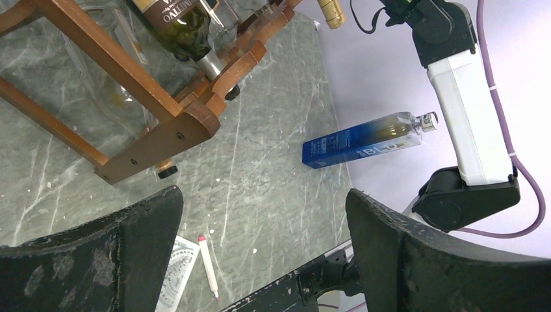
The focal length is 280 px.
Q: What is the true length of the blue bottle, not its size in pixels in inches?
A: My estimate is 12.3 inches.
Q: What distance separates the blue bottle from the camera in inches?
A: It's roughly 24.1 inches from the lens.
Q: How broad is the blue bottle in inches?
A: Best guess: 3.0 inches.
